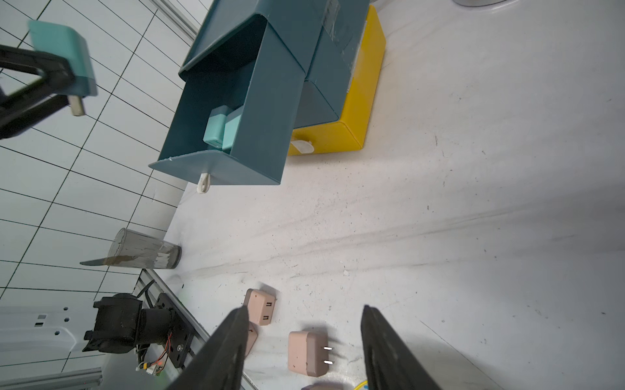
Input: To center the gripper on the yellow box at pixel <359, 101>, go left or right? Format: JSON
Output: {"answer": "right"}
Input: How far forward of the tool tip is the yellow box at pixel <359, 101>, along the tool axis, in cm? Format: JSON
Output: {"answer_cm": 28.3}
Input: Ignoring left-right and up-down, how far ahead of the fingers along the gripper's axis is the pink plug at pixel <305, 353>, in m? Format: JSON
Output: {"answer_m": 0.093}
